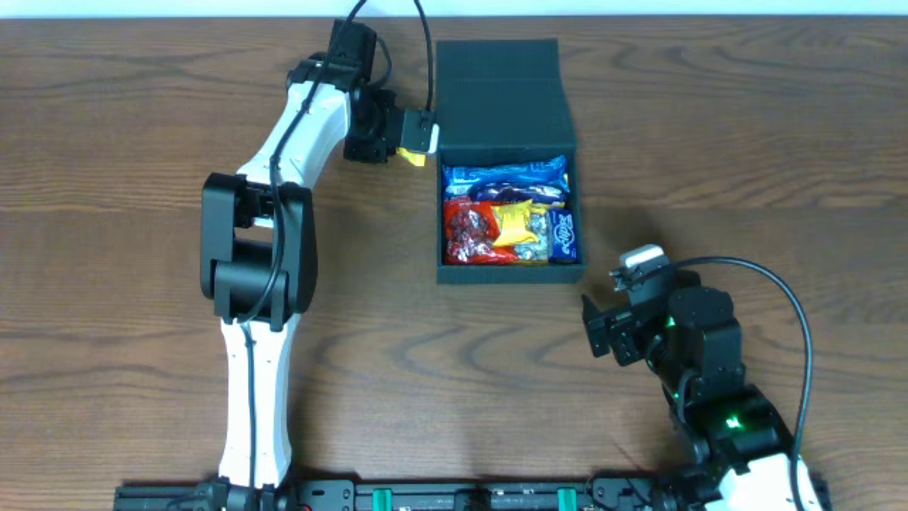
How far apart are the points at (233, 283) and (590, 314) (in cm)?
38.5
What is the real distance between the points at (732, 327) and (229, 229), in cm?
45.5
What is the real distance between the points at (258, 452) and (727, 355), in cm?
46.6
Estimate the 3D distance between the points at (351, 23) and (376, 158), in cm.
18.5
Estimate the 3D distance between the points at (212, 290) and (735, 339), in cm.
47.8
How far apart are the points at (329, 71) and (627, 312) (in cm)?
42.8
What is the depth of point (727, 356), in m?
0.589
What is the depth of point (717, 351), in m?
0.582
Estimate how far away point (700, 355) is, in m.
0.593
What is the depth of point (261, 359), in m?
0.623
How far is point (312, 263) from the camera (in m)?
0.628
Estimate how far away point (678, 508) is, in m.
0.694
